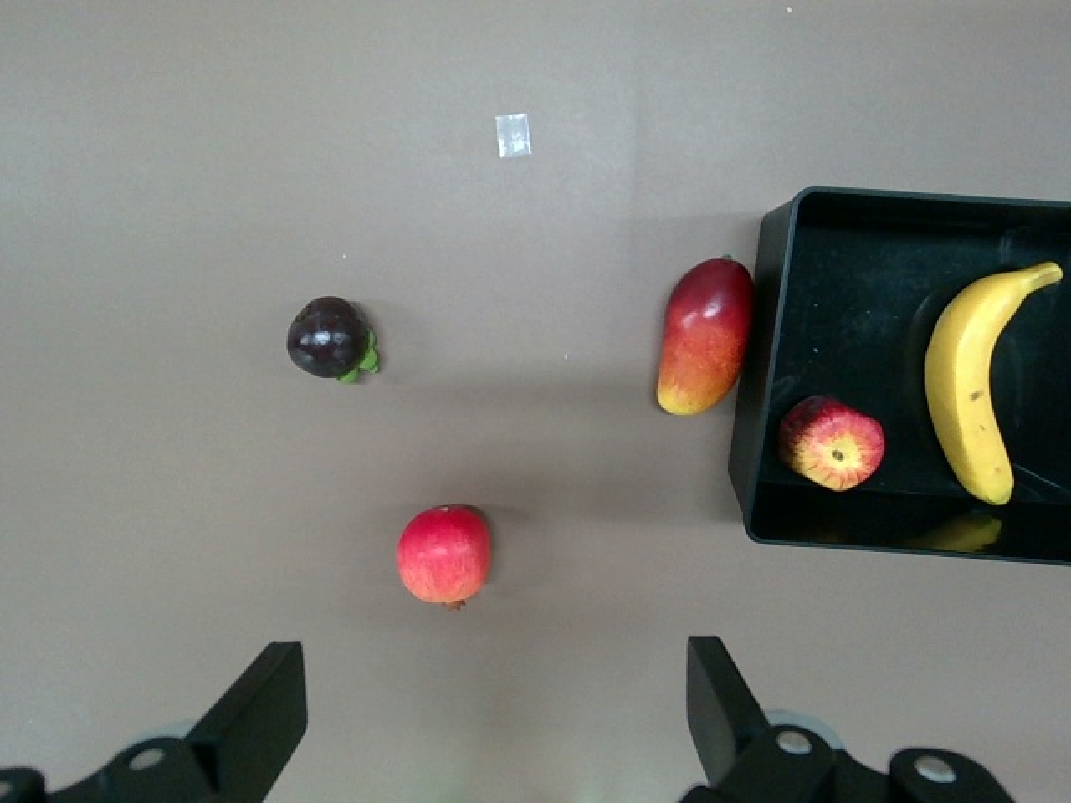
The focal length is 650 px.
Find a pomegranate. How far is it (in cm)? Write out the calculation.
Position in the image: (447, 554)
Edges: (436, 603), (453, 504)
Apparent span = √((453 − 436)² + (603 − 504)²) = 100 px
Real span ≈ 7.9 cm
Distance from the camera = focal length × real span ÷ apparent span = 650 × 7.9 ÷ 100 = 51.4 cm
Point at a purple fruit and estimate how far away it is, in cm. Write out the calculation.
Position in the image: (330, 340)
Edges: (309, 372), (348, 302)
Apparent span = √((348 − 309)² + (372 − 302)²) = 80 px
Real span ≈ 6.1 cm
Distance from the camera = focal length × real span ÷ apparent span = 650 × 6.1 ÷ 80 = 49.6 cm
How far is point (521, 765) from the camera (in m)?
0.626
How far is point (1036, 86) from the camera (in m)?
0.464
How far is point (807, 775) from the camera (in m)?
0.096
